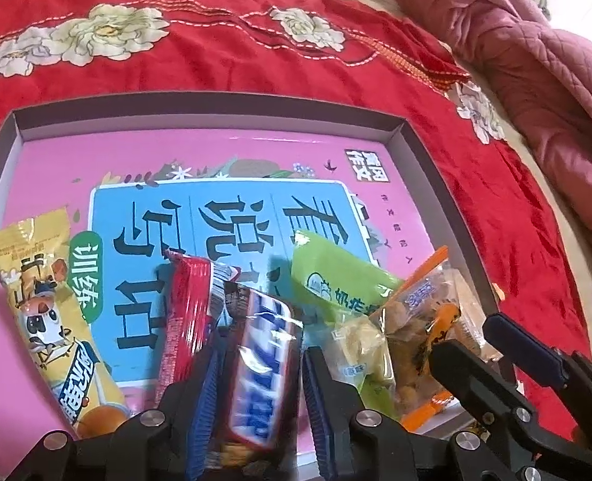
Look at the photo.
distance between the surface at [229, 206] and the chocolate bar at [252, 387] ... 116 millimetres
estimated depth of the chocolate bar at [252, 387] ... 97 millimetres
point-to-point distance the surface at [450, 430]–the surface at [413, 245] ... 127 millimetres
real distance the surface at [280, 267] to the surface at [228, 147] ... 91 millimetres
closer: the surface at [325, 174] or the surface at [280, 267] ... The surface at [280, 267]
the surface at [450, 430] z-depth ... 136 millimetres
